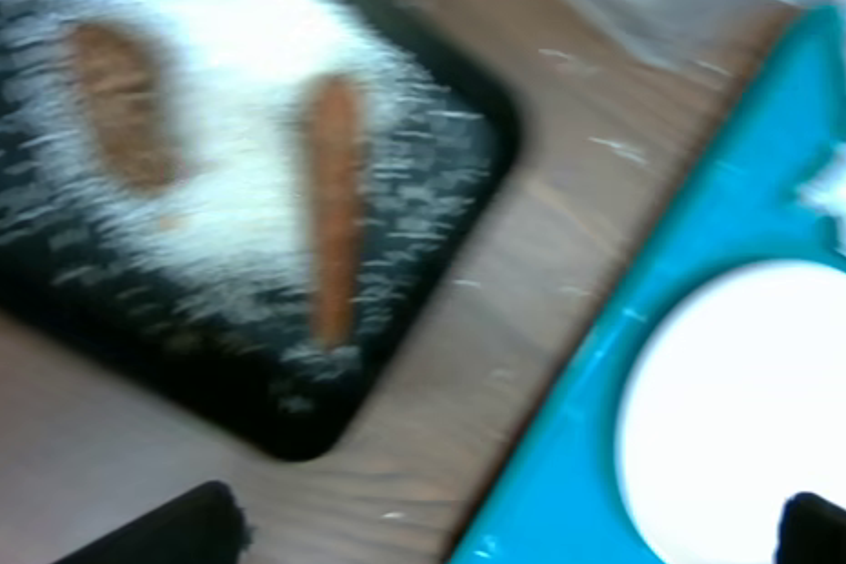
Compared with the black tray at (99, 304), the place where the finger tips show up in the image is lower.
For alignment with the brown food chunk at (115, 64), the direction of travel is left.
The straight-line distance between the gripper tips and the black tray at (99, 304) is 24 cm.
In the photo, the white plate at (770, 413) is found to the right of the gripper.
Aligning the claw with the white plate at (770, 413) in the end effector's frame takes 15 cm to the right and 13 cm down.
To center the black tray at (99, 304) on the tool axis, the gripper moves 18 cm to the left and 4 cm down.
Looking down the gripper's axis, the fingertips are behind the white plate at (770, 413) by 21 cm.
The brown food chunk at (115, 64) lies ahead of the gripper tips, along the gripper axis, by 17 cm.
